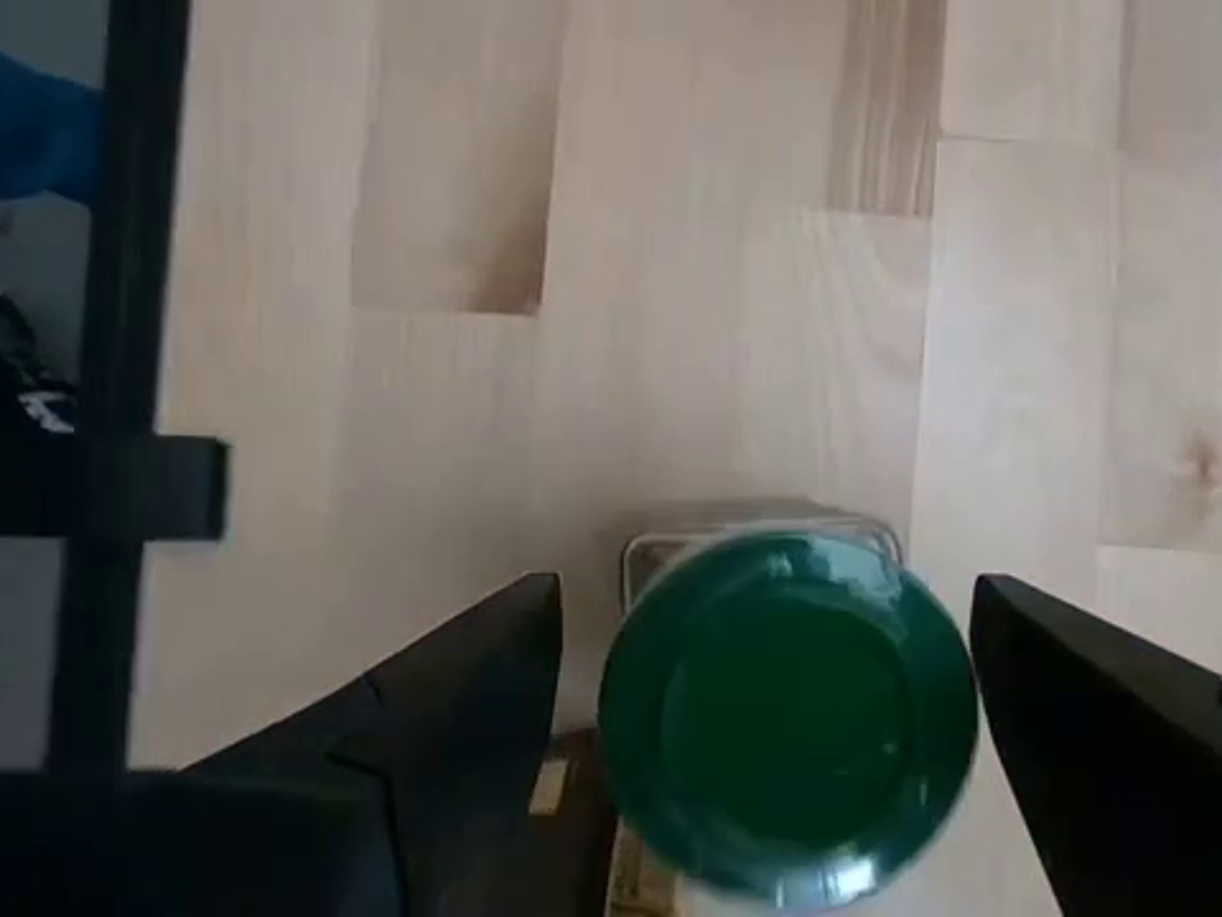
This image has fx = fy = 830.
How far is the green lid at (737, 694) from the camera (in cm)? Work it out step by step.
True size ≈ 4.4 cm
Edges: (616, 642), (957, 788)
Size in the image = √((957 − 616)² + (788 − 642)²) = 371 px
Distance from the camera = focal length × true size / size in the image = 830 × 4.4 / 371 = 9.8 cm
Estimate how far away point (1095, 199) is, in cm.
20.5
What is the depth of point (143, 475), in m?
0.193
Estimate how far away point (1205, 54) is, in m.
0.206
